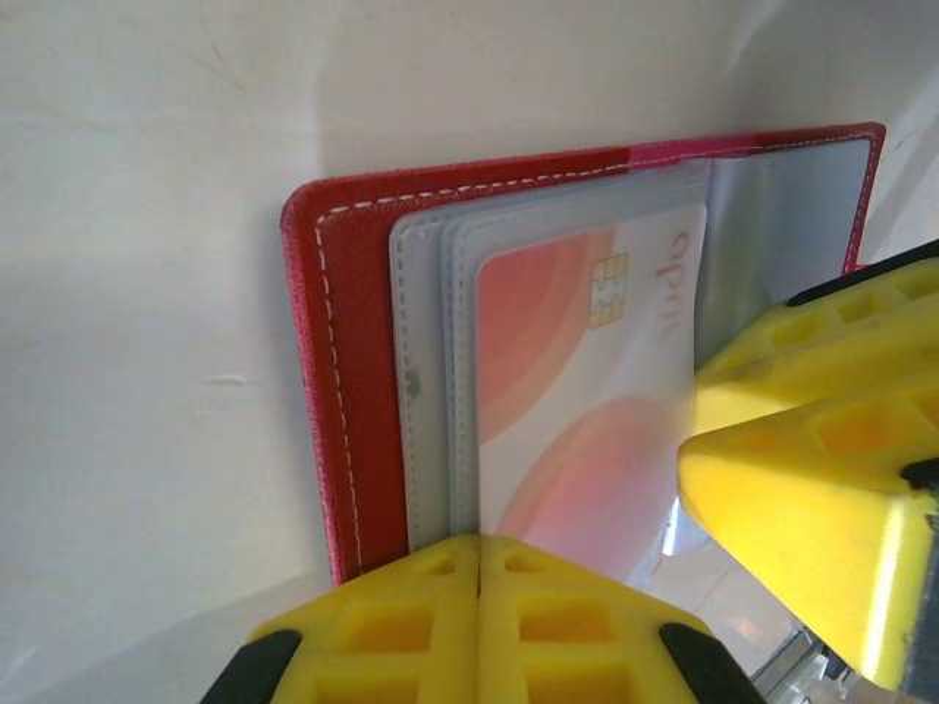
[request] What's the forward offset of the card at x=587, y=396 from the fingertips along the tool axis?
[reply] 1.4 centimeters.
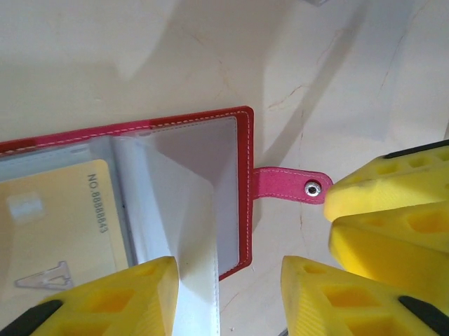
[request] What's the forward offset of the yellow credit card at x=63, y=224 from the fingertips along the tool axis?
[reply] 0.9 centimeters.
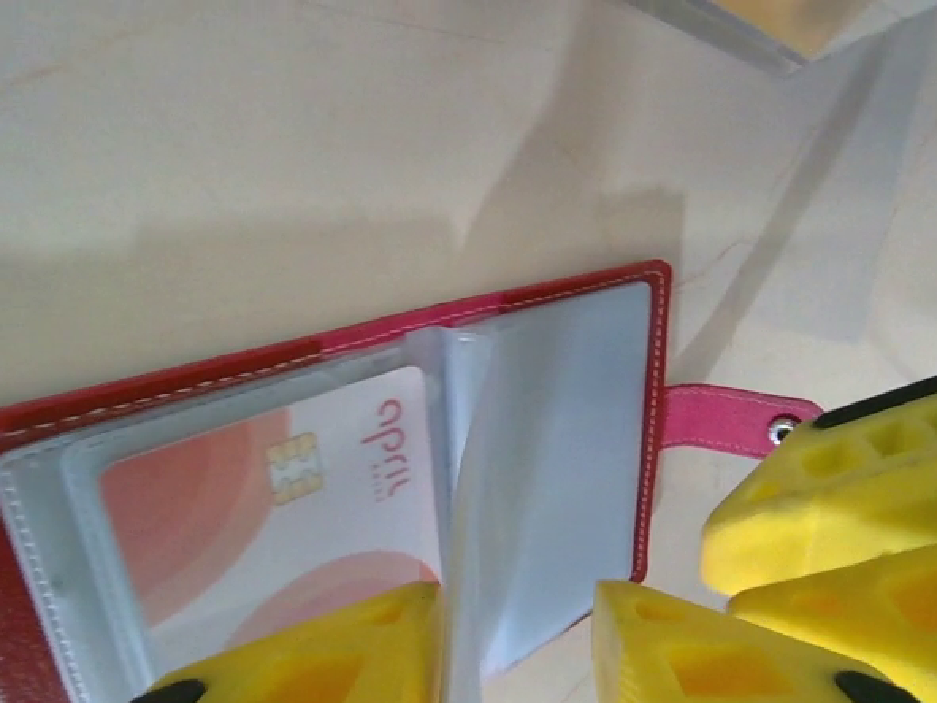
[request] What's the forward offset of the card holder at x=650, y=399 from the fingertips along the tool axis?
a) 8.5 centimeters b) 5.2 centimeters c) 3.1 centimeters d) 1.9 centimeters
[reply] a)
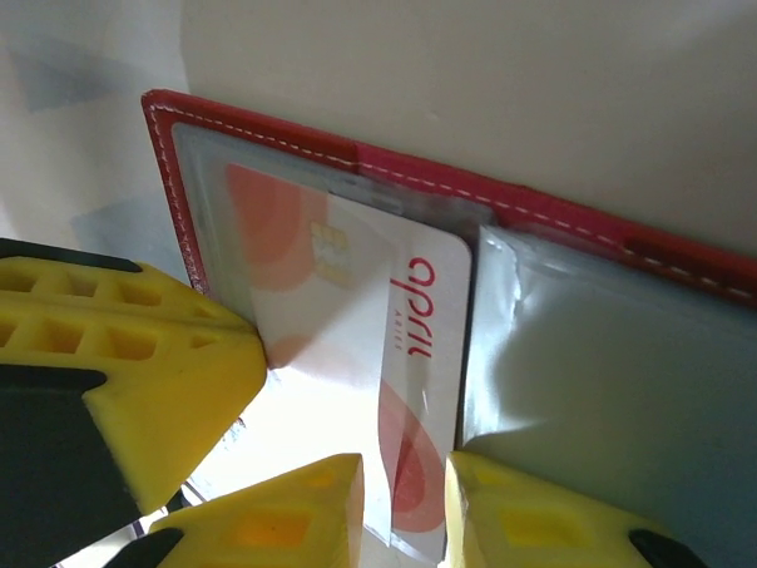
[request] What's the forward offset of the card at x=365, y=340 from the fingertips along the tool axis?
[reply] 1.2 centimeters.
